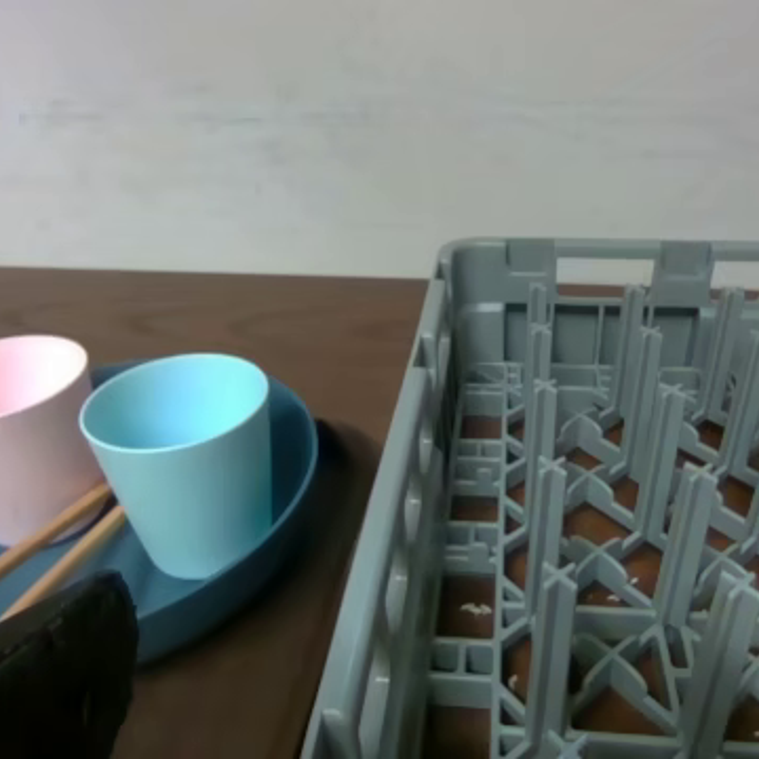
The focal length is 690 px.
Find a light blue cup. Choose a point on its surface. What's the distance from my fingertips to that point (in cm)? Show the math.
Where the fingertips would meet: at (449, 627), depth: about 9.5 cm
Light blue cup: at (173, 420), depth: about 31.6 cm
Ahead = object depth - fingertip depth = 31.6 - 9.5 = 22.1 cm
Right of the fingertips: about -12.8 cm
Down from the fingertips: about -1.4 cm
Straight-line distance = sqrt(ahead^2 + right^2 + down^2) = sqrt(22.1^2 + (-12.8)^2 + (-1.4)^2) = 25.6 cm
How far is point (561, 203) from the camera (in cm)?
57.5
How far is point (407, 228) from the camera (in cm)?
60.0
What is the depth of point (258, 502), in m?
0.301
